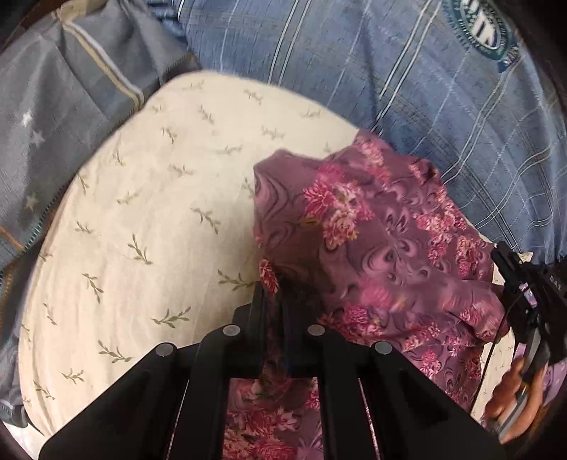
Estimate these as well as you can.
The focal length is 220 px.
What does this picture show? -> Black gripper fingers reach over a crumpled floral cloth lying on a leaf-print fabric, with denim-like fabric behind and a hand holding a tool at the right.
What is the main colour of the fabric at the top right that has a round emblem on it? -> Blue
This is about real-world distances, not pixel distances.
Kindly provide the distance between the spot at pixel (x=205, y=88) and the spot at pixel (x=406, y=277). -> Straight line: 30.2 cm.
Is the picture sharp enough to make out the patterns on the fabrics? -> Yes, the printed patterns can be made out clearly.
